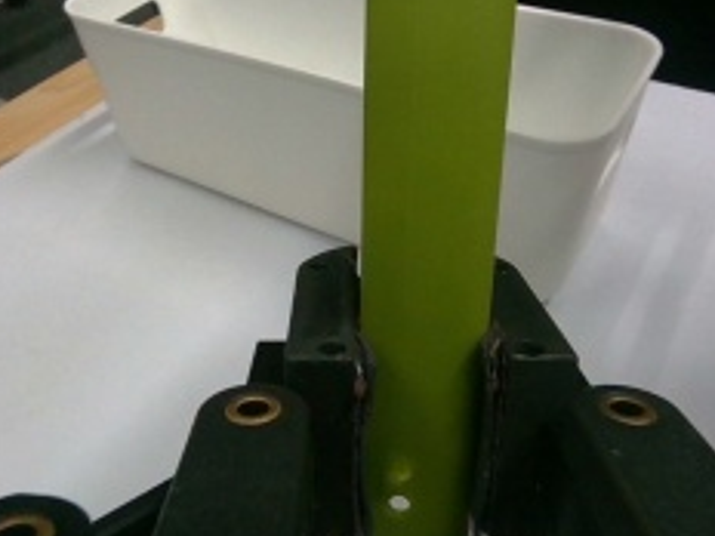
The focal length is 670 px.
Query: Next, the distance between the white plastic bin at pixel (303, 84) and the surface at (679, 361). (in millimetres)
Result: 195mm
Query: Please determine whether the white plastic bin at pixel (303, 84) is closer to the camera than the surface at (661, 263).
Result: yep
Query: How far does the surface at (485, 358) lie from the point of view of this shot in millimetres?
Result: 83mm
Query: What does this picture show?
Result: It shows a black gripper holding a long green strip in front of a white bin on a white surface.
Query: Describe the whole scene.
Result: A dark gripper with brass-coloured rings in its parts holds a flat green strip upright in the middle of the view. Behind it, a white plastic bin sits on a white surface. A bit of light wood shows at the left, and the background at the top is dark.
Query: Report the depth value at the surface at (426, 331). (in millimetres)
Result: 84mm
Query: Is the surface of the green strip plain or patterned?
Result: It is plain green, apart from a small pale spot near the bottom.
